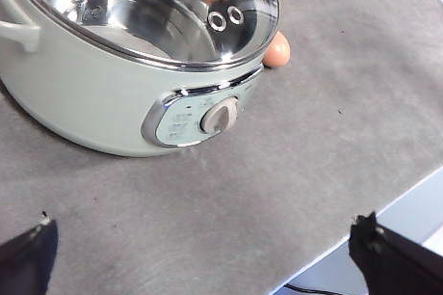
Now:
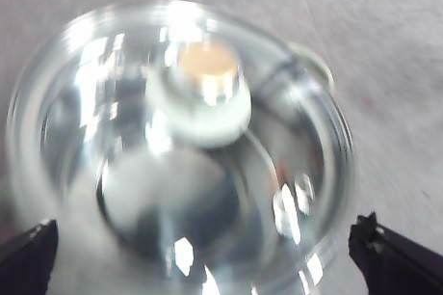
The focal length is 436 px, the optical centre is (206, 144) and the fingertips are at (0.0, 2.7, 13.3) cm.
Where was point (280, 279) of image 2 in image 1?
[205, 62]
